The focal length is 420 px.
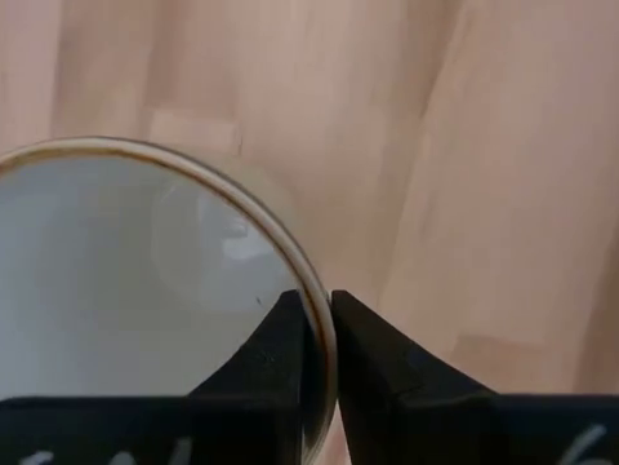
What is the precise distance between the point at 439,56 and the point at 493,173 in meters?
0.064

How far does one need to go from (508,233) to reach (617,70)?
3.63 inches

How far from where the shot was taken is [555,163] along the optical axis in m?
0.220

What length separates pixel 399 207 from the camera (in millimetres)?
220

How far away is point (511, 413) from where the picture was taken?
37 mm

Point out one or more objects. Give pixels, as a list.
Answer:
- pale yellow-green mug [103,297]

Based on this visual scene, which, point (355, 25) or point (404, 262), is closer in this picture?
point (355, 25)

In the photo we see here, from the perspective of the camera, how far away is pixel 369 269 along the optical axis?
0.224m

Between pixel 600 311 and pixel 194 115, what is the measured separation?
9.35 inches

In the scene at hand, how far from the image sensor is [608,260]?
229mm

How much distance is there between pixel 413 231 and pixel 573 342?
109 millimetres

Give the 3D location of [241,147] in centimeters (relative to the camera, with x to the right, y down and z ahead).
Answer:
(-3.5, -4.3, 21.1)

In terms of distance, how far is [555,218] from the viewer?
22.4 cm

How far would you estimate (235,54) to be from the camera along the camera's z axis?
0.669 feet

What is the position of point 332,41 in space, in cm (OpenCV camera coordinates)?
(1.1, -9.2, 20.5)

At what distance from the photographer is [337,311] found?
94mm

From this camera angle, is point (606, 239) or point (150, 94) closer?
point (150, 94)
